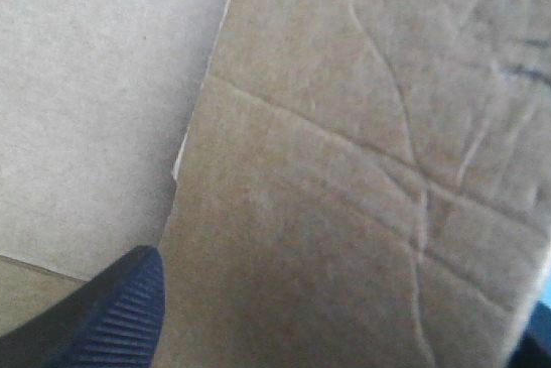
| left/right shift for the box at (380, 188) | 0.015 metres to the right. |
